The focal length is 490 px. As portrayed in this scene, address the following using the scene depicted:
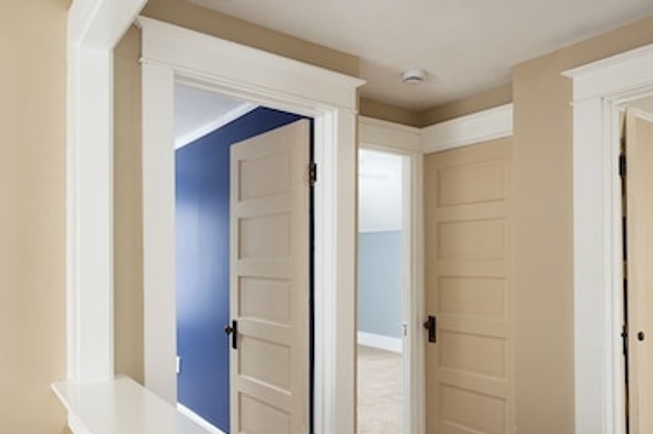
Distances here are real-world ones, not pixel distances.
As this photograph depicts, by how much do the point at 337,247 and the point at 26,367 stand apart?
56.8 inches

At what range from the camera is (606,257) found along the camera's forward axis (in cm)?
235

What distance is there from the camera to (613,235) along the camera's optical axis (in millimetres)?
2369

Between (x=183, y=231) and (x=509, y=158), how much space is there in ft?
8.61

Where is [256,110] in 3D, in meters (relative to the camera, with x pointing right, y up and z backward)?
(-0.47, 0.68, -3.25)

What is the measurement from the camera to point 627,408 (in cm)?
236

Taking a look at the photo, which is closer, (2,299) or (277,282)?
(2,299)

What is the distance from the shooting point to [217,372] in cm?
348

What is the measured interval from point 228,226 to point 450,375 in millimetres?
1846

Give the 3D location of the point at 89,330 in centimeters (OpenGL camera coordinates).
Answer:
(-80, -38, -158)

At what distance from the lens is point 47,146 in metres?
1.67

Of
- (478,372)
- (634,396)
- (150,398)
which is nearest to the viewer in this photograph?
(150,398)

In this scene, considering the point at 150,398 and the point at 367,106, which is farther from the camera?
the point at 367,106

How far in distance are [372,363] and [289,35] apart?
5.05 m

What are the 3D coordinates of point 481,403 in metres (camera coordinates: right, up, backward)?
(0.99, -1.21, -3.12)

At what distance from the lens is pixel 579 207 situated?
96.1 inches

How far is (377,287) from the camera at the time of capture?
25.8ft

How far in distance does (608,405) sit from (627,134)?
4.20 ft

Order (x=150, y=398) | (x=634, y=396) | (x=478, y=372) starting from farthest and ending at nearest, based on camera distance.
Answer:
(x=478, y=372), (x=634, y=396), (x=150, y=398)

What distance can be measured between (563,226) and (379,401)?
2.88 m

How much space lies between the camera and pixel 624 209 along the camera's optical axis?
2434mm

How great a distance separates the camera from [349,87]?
2581 mm

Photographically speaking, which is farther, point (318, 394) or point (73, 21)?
point (318, 394)
